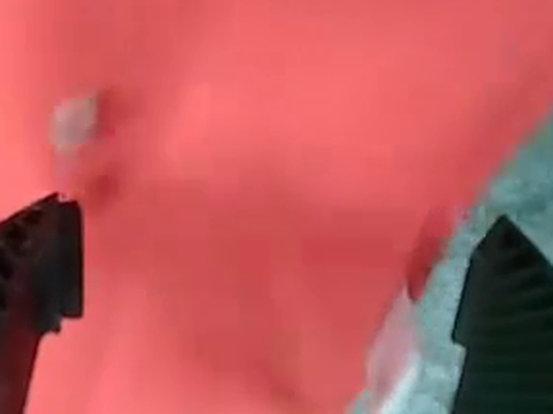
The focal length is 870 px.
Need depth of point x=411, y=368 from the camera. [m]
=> 0.178
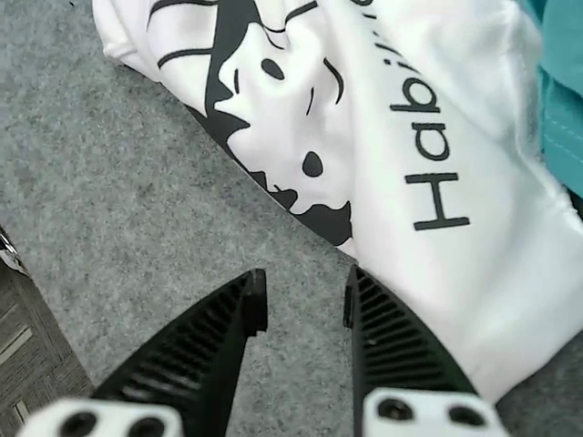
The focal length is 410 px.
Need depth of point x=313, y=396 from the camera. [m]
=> 0.177
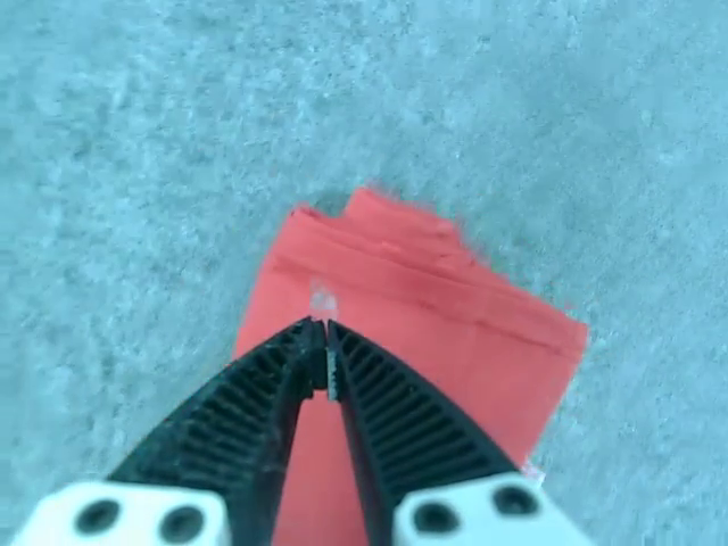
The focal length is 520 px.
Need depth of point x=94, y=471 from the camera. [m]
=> 0.219
